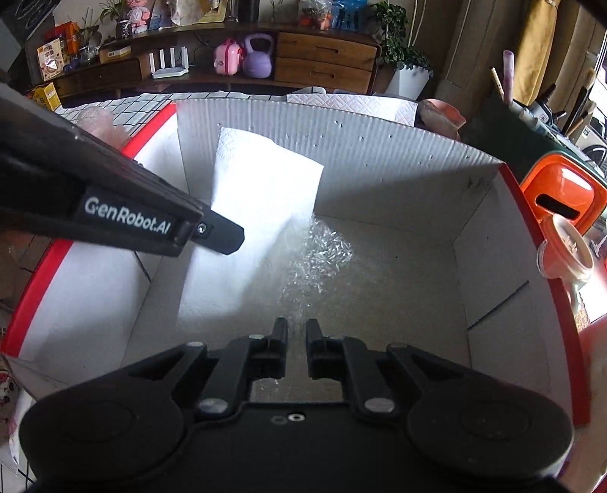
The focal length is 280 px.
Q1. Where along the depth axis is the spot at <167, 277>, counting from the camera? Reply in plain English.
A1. It's about 0.205 metres away.

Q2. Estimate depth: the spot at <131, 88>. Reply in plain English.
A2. About 1.378 metres.

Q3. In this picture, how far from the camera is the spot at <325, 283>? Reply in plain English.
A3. 0.215 metres or so.

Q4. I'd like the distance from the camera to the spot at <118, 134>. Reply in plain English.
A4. 0.209 metres.

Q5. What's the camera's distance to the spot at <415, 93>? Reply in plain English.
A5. Close to 1.244 metres.

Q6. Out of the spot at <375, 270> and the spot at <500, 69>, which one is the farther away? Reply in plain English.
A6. The spot at <500, 69> is the more distant one.

